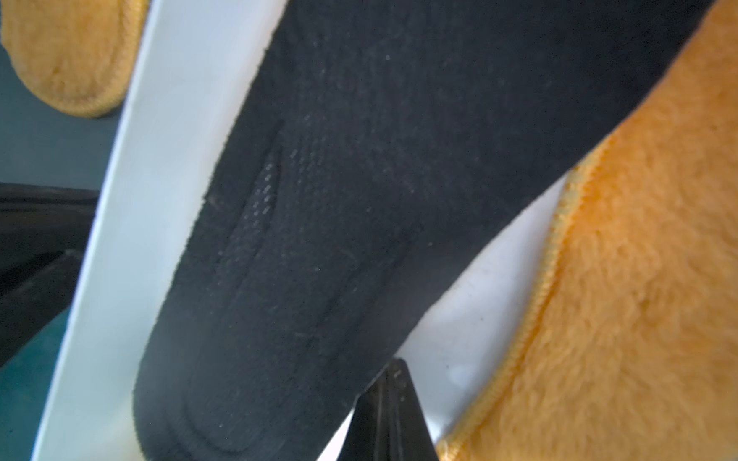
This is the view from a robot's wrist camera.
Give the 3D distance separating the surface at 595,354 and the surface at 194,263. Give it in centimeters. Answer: 12.2 cm.
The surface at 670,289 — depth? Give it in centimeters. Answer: 6.8 cm.
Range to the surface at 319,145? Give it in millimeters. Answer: 73 mm.
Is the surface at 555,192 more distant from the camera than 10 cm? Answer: No.
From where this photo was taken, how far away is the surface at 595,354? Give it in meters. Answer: 0.079 m.
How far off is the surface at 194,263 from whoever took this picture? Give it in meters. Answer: 0.091 m.
